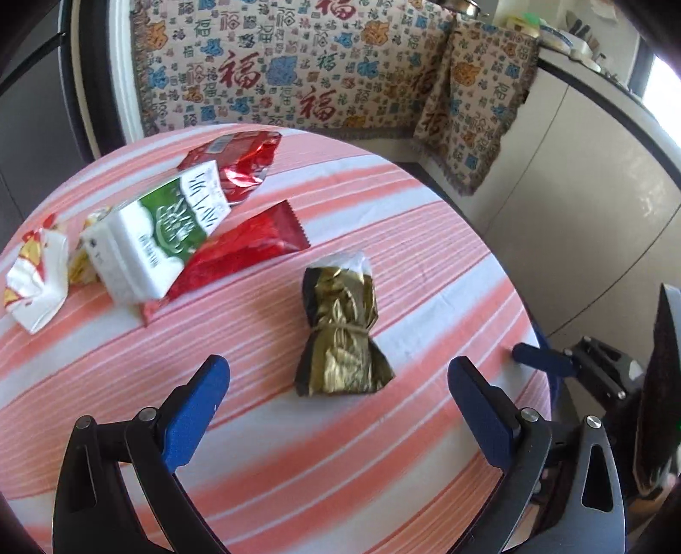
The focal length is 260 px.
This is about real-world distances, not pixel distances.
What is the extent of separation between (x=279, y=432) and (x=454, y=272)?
187 mm

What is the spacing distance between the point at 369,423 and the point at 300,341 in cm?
6.5

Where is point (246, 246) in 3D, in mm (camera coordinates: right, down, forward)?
(-62, -21, 167)

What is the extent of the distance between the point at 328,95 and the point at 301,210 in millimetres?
665

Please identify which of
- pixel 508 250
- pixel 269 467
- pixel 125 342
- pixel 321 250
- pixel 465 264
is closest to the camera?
pixel 269 467

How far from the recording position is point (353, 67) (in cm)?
61.5

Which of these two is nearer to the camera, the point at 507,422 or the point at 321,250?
the point at 507,422

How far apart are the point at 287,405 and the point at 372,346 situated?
0.06m

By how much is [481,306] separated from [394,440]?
0.438ft

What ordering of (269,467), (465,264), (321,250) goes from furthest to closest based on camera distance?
1. (465,264)
2. (321,250)
3. (269,467)

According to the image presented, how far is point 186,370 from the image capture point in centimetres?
13.4

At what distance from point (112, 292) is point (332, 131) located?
858mm

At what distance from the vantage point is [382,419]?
0.14 metres

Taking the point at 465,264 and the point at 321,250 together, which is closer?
the point at 321,250

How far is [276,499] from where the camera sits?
0.332 feet

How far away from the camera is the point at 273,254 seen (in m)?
0.18

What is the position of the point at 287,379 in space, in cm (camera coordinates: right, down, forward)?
(-3.1, 6.0, 14.5)

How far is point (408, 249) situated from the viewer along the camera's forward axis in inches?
8.87

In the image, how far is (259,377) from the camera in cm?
14.2

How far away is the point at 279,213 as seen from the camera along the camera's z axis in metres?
0.19

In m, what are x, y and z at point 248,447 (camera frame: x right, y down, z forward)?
(-0.050, 0.092, 0.116)

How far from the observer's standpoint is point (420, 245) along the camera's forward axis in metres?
0.23

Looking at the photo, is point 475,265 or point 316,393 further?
point 475,265
